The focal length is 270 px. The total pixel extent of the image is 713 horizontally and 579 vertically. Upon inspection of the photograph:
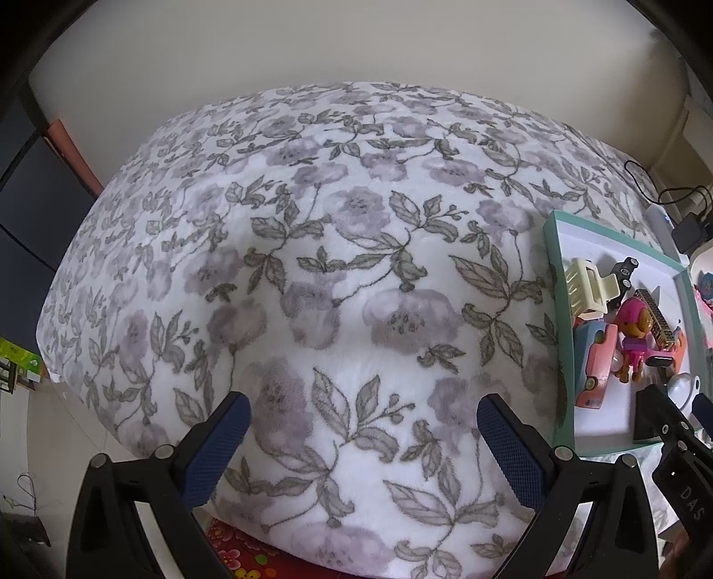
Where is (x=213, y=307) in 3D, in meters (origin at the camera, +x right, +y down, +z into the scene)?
(-0.141, -0.005, 0.235)

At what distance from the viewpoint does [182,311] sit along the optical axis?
0.778 ft

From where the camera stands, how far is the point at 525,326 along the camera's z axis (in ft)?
0.67

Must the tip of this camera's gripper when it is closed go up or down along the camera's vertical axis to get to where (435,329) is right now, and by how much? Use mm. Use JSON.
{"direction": "up", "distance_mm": 22}

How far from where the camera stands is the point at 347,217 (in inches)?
10.27

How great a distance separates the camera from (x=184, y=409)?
0.20m

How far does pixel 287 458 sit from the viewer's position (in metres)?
0.18

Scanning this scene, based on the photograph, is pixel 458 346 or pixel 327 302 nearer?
pixel 458 346

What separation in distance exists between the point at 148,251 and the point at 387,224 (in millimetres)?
313

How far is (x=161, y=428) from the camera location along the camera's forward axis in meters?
0.19

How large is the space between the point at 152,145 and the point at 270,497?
2.525ft

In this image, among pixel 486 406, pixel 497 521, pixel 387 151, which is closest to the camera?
pixel 486 406

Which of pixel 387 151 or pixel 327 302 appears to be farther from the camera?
pixel 387 151

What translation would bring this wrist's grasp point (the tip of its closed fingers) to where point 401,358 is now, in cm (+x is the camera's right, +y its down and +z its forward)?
(3.1, 0.0, 7.4)

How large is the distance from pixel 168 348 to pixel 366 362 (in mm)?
197

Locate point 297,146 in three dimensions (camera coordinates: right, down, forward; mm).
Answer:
(-86, -222, 311)

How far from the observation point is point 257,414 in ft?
0.64

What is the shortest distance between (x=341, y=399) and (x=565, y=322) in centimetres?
19.2

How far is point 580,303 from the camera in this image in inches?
6.95

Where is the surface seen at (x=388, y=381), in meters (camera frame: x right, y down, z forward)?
(0.021, 0.051, 0.199)

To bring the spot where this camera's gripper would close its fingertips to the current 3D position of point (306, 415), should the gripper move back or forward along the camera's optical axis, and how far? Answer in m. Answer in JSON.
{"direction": "forward", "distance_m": 0.062}

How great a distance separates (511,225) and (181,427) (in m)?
0.38

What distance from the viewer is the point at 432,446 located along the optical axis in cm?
17.6

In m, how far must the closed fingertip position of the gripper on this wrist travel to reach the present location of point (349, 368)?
0.07

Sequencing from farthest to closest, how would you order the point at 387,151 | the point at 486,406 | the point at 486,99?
the point at 486,99 > the point at 387,151 > the point at 486,406

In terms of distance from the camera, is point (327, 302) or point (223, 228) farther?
point (223, 228)

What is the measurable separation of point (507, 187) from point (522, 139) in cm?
14.4
